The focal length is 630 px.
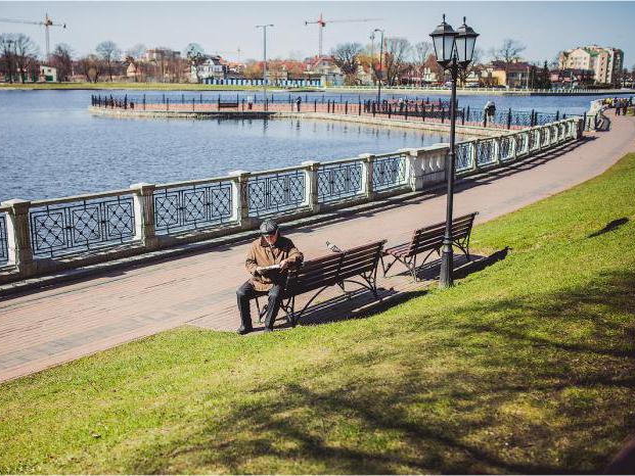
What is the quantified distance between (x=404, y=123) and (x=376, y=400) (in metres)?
52.8

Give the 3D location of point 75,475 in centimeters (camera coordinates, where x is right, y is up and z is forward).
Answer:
(-182, -178, 474)

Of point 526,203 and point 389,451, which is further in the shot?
point 526,203

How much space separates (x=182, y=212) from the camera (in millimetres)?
14696

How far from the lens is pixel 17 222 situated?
36.1 ft

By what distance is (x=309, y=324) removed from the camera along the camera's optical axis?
9023 millimetres

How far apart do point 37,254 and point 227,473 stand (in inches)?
356

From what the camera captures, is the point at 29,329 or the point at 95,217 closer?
the point at 29,329

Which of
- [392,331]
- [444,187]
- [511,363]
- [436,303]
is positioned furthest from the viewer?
[444,187]

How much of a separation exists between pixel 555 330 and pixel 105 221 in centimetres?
923

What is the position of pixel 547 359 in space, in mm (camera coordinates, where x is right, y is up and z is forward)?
(2159, -1137, 5951)

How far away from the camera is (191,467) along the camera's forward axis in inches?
178

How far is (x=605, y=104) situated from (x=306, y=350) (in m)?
74.3

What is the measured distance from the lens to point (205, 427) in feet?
17.2

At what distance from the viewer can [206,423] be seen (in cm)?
533

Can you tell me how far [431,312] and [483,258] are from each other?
422cm

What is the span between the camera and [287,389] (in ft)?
19.2

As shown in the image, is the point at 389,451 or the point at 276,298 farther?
the point at 276,298

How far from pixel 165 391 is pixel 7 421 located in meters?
1.52

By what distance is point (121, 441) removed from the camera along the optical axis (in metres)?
5.22

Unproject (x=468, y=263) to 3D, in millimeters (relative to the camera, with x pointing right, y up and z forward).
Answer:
(2874, -476, 12038)

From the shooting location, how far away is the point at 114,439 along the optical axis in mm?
5297

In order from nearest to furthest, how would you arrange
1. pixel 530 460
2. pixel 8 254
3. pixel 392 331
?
1. pixel 530 460
2. pixel 392 331
3. pixel 8 254
